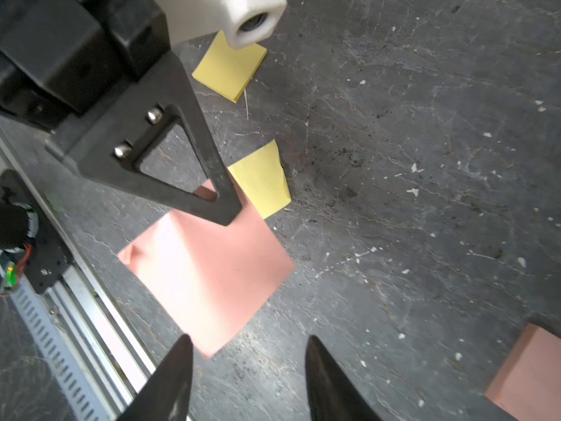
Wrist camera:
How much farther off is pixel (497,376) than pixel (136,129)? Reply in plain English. Depth difference is 15.4 centimetres.
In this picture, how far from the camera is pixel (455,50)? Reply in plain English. Estimated at 29.1 centimetres.
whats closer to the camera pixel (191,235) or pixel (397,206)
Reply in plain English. Pixel (191,235) is closest.
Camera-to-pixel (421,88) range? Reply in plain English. Looks like 29.0 centimetres.
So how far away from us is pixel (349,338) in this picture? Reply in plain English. 26.7 centimetres, roughly.
